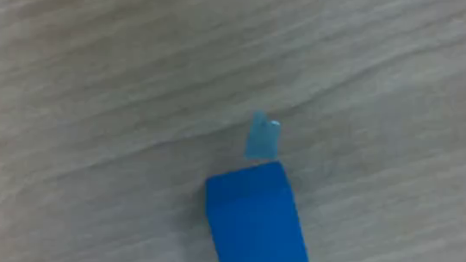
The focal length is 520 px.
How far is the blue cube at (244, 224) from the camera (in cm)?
15.1
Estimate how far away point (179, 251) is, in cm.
18.1
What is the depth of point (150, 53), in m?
0.165
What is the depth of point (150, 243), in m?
0.181
